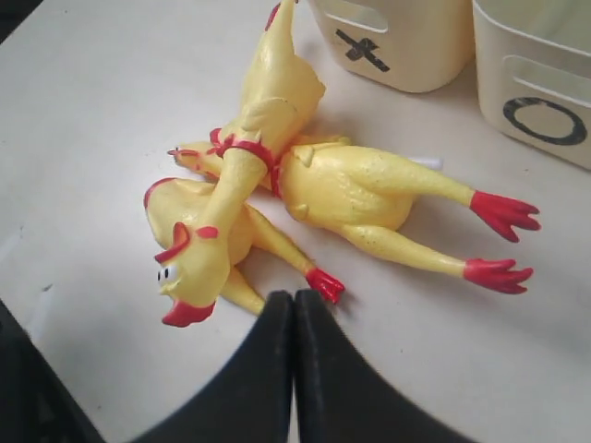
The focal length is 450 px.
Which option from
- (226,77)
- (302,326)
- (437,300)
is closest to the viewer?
(302,326)

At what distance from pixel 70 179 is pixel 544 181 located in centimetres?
54.4

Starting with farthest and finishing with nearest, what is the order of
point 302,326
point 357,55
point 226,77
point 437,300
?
1. point 226,77
2. point 357,55
3. point 437,300
4. point 302,326

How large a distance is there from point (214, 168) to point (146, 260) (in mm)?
129

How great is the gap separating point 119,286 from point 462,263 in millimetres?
353

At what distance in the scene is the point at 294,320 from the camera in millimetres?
98

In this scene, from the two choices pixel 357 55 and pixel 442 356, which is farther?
pixel 357 55

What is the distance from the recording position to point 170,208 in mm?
436

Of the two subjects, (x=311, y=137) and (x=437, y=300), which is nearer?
(x=437, y=300)

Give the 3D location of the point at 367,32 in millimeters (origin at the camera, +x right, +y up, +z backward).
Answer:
(67, 155, -420)

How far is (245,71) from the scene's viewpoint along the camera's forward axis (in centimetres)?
58.1

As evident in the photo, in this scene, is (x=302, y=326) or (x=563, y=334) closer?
(x=302, y=326)

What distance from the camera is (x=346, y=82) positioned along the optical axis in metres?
0.518

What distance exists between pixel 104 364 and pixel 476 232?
37.8 centimetres

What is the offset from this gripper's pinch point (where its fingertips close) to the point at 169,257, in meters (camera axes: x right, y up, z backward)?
(-0.090, -0.009, -0.211)

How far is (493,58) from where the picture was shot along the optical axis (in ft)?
1.143

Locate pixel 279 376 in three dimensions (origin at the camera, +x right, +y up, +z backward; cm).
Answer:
(-0.3, -3.0, -7.8)

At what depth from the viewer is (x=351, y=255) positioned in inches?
16.75

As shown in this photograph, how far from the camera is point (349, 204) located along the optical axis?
37.2cm

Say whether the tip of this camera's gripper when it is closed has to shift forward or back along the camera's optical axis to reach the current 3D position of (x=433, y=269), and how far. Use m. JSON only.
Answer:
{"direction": "forward", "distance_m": 0.226}

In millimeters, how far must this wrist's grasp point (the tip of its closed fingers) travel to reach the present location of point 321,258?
315

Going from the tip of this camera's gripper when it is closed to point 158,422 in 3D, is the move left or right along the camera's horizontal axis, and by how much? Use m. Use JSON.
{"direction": "left", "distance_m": 0.122}

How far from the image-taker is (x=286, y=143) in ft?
1.380

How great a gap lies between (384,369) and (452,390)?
5.3 centimetres

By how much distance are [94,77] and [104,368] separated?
0.426 meters

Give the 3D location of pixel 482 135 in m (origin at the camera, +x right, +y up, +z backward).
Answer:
(0.180, 0.064, -0.438)

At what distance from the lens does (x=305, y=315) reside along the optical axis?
10.0cm
